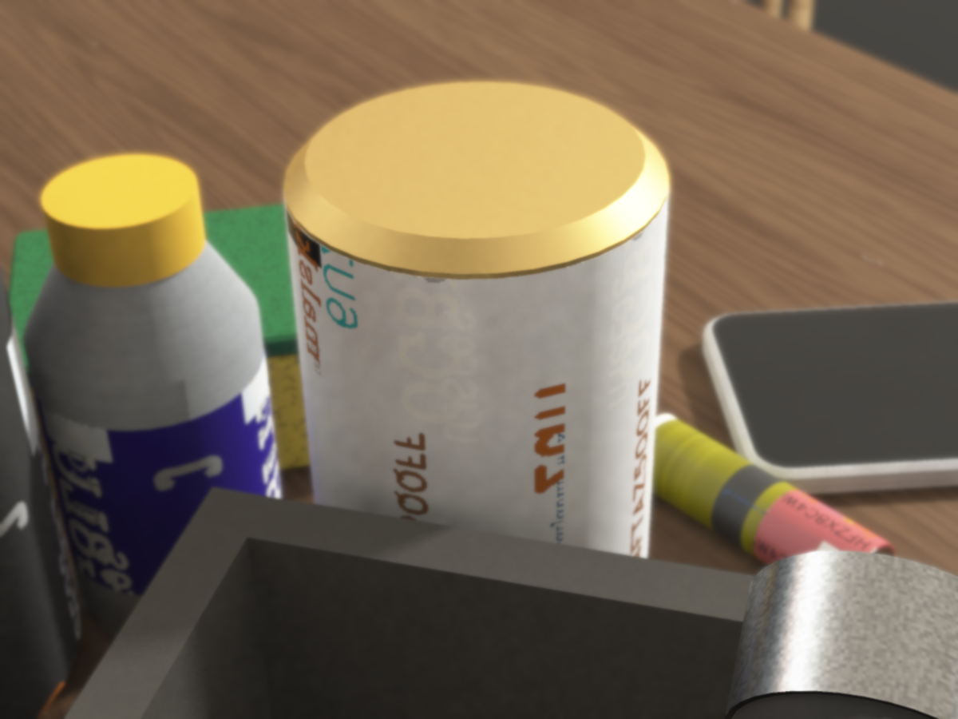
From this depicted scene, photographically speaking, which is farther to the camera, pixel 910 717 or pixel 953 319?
pixel 953 319

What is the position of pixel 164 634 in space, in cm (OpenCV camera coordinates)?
(-4.8, 4.2, 23.5)

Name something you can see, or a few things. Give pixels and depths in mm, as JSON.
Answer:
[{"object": "bottle", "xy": [142, 373], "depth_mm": 298}, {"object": "can", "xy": [482, 311], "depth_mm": 242}]

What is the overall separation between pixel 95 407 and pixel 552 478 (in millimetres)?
96

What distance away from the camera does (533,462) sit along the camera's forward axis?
0.260 meters

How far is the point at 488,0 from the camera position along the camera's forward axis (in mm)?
643

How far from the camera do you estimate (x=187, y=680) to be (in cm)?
23.6

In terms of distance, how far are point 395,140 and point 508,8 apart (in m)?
0.385

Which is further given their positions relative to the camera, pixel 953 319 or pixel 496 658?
pixel 953 319

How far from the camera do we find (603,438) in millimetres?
266

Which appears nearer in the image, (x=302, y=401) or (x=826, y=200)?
(x=302, y=401)

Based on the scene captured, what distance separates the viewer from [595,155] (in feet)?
0.856

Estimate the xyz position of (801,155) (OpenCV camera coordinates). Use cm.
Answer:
(10.9, -6.9, 52.3)

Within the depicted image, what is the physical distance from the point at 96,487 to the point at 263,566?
0.237 feet

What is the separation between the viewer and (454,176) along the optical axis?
0.256m

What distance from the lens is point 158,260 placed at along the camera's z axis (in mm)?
295

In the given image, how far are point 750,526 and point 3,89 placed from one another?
1.185 feet

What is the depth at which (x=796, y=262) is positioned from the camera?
1.529 ft
